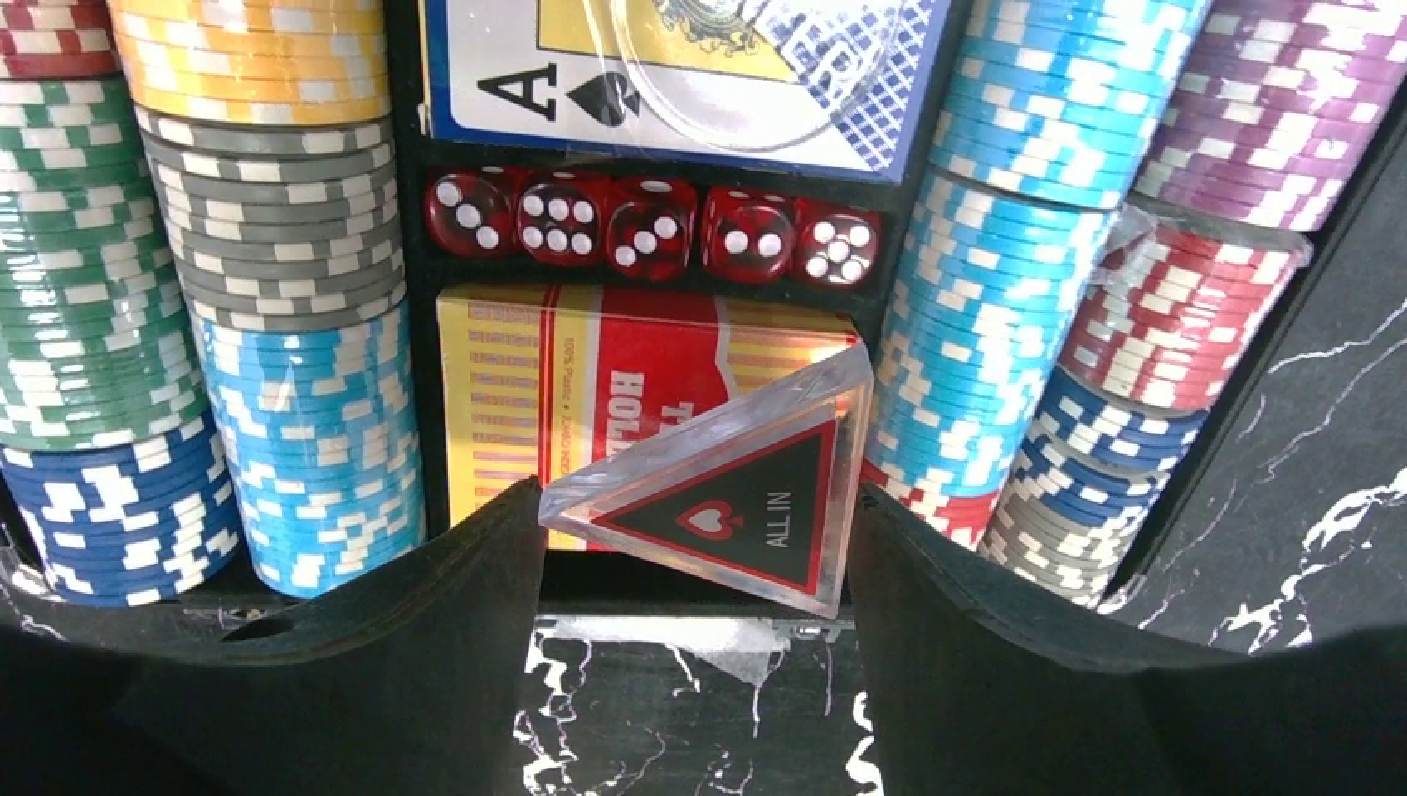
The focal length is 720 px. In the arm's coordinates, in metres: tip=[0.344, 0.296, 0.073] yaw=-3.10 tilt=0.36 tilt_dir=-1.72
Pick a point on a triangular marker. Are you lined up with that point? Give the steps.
Triangular marker: pixel (720, 498)
Spot straight below the gripper: (666, 490)
Gap right in the image ≈ 0.010 m
Gap up in the image ≈ 0.006 m
Image right, in the arm's axes = (cos(yaw), sin(yaw)) = (cos(-3.10), sin(-3.10)) = (-0.999, -0.042)
Image up, in the arm's axes = (-sin(yaw), cos(yaw)) = (0.042, -0.999)
Move = gap right · image right + gap up · image up = 0.010 · (-0.999, -0.042) + 0.006 · (0.042, -0.999) = (-0.010, -0.006) m
Target = tip + move = (0.344, 0.296) + (-0.010, -0.006) = (0.334, 0.290) m
Length of the move = √((-0.010)² + (-0.006)²) = 0.012 m
Lined up (within 0.02 m)? 0.012 < 0.02, so yes
